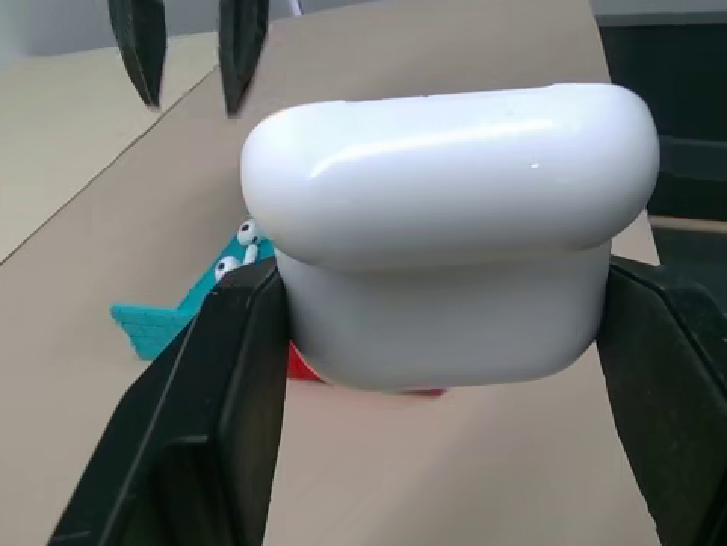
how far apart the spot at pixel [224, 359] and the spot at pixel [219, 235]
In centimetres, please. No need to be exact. 28 cm.
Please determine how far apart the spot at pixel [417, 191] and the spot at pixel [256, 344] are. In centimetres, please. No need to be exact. 3 cm.
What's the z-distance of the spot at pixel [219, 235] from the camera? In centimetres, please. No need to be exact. 34 cm.
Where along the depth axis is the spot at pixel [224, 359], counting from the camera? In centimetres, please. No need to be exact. 7 cm.
